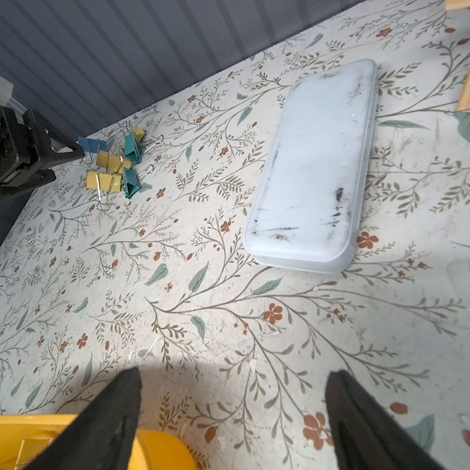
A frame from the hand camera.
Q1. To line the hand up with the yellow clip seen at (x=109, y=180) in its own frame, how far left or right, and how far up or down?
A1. To center the yellow clip seen at (x=109, y=180) on the tool axis, the gripper moves 21 centimeters to the left and 3 centimeters down.

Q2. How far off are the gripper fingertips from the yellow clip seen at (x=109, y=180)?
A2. The distance separating the yellow clip seen at (x=109, y=180) from the fingertips is 42 centimeters.

